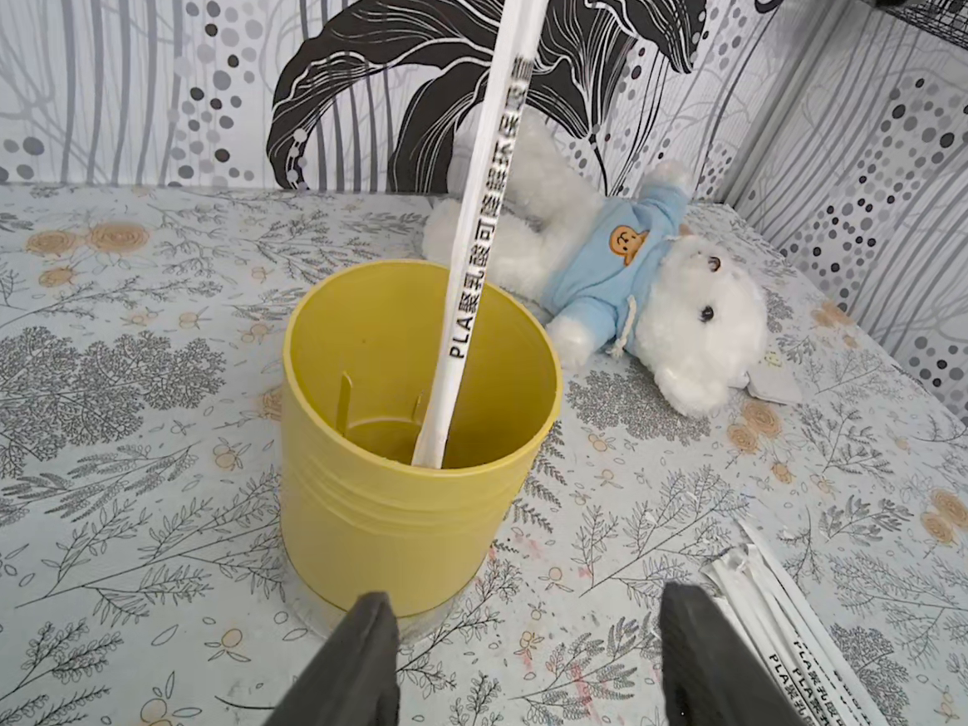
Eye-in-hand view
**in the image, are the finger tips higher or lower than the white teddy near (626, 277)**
Lower.

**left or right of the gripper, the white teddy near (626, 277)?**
Right.

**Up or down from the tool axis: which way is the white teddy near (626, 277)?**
Down.

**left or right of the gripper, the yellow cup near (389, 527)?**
Left.

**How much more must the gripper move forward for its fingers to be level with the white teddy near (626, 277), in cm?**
Roughly 36.7 cm.

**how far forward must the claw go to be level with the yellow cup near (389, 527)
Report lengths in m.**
Roughly 0.088 m.

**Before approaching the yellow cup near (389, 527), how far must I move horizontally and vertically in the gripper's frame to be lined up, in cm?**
Left 5.0 cm / down 8.0 cm.

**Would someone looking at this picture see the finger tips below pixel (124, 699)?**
No.

